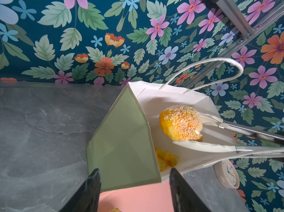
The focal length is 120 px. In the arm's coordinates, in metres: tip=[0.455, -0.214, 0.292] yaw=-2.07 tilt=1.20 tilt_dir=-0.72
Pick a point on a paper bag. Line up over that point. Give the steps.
Paper bag: pixel (166, 99)
Going straight down, the gripper lands at: (77, 198)
Gap right in the image ≈ 0.085 m
Gap up in the image ≈ 0.135 m
Image right, in the arm's axes = (cos(yaw), sin(yaw)) = (cos(-2.07), sin(-2.07)) = (-0.479, -0.878)
Image up, in the arm's axes = (-sin(yaw), cos(yaw)) = (0.878, -0.479)
Move = gap right × image right + gap up × image up = 0.085 × (-0.479, -0.878) + 0.135 × (0.878, -0.479) = (0.078, -0.139) m
Goal = tip + move = (0.455, -0.214) + (0.078, -0.139) = (0.533, -0.353) m
Distance to move = √(0.078² + (-0.139)²) = 0.159 m
Lined up already (within 0.02 m)? 0.159 ≥ 0.02, so no
